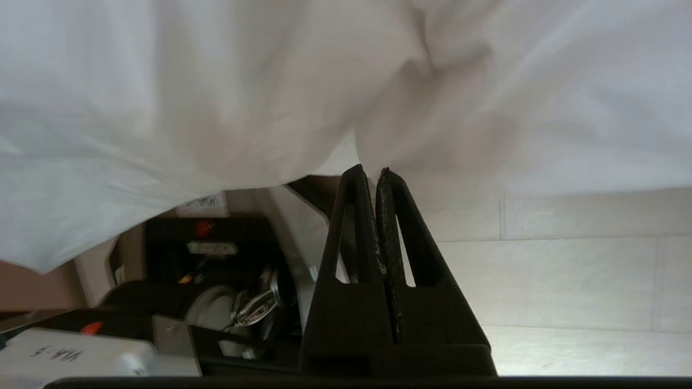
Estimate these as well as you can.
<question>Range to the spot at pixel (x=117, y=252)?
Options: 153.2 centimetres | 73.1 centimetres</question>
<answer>73.1 centimetres</answer>
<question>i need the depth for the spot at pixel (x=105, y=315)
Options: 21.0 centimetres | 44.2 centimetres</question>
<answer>44.2 centimetres</answer>
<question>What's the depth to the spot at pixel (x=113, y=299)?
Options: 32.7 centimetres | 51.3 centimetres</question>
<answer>51.3 centimetres</answer>
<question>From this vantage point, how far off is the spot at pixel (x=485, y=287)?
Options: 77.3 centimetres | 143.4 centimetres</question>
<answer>77.3 centimetres</answer>
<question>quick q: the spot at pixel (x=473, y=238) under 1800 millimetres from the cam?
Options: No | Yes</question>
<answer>Yes</answer>
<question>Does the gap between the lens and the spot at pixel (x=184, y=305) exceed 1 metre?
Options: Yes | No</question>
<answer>No</answer>
